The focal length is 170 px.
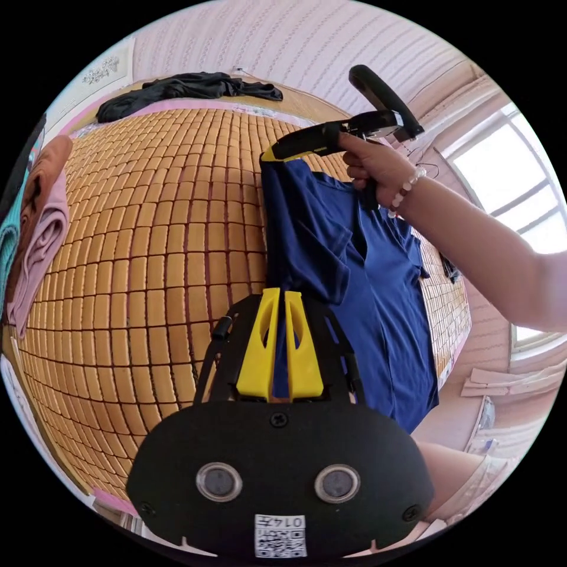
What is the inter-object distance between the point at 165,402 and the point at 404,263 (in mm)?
537

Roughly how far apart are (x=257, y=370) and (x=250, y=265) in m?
0.160

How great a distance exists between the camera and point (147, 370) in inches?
5.05

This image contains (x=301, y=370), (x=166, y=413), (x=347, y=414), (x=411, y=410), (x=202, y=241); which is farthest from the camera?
(x=411, y=410)

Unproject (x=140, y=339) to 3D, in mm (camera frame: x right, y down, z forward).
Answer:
(-158, 56, 135)

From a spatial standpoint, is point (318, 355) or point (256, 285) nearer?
point (318, 355)

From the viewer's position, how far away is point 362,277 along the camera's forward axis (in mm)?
277

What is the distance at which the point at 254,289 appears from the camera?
20.3 cm

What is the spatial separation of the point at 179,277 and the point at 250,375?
0.520 feet

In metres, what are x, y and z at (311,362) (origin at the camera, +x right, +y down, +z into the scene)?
(0.012, 0.033, 0.071)

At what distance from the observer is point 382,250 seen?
33.9cm

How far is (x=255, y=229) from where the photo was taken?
22.6 cm

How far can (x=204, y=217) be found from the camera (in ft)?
0.650

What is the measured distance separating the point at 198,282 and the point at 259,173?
233mm

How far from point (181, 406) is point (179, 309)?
0.107 metres

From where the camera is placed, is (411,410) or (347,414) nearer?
(347,414)

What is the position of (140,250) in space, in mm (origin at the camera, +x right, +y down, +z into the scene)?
(-177, -47, 156)

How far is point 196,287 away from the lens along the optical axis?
0.574ft

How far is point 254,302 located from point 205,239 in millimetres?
139

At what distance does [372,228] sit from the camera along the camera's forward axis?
1.141 ft

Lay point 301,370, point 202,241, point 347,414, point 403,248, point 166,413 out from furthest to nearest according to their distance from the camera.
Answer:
1. point 403,248
2. point 202,241
3. point 166,413
4. point 301,370
5. point 347,414

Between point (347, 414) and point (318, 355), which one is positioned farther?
point (318, 355)

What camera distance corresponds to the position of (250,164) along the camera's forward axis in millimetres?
262
